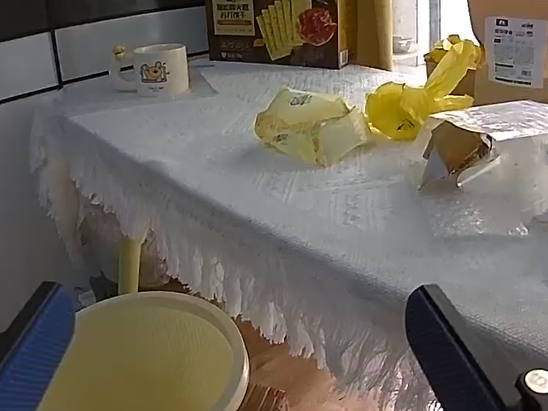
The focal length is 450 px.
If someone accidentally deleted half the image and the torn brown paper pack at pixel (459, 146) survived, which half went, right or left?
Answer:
Left.
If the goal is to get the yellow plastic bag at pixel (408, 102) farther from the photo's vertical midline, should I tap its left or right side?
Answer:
Left.
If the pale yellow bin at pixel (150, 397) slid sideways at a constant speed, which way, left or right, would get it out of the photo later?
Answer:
Right.
